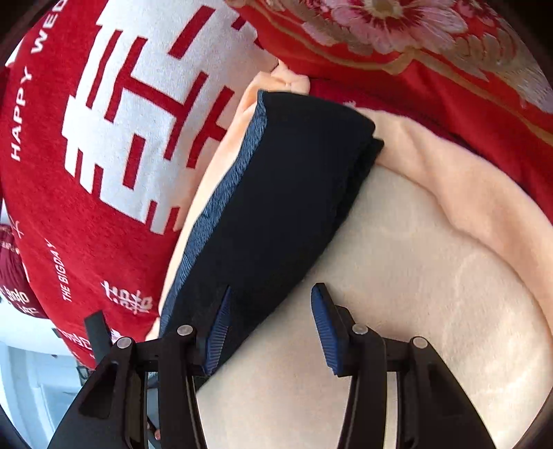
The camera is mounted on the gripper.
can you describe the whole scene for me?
a folded dark piece of clothing with a blue strip along one edge lies on a cream, peach-edged cloth, with black gripper fingers reaching in from the bottom. on the left are red cushions or fabric with white printing, including a big white pattern and the words "happy new year". a red fabric with a floral design is in the top right corner.
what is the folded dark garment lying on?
it's lying on a cream cloth with a peach edge.
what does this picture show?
a black gripper is reaching toward a folded dark garment on a cream cloth, with red printed and floral fabrics around it.
Does the camera see the cream blanket near (414, 293) from a shorter distance than the surface at (336, 229)? Return a boolean.
true
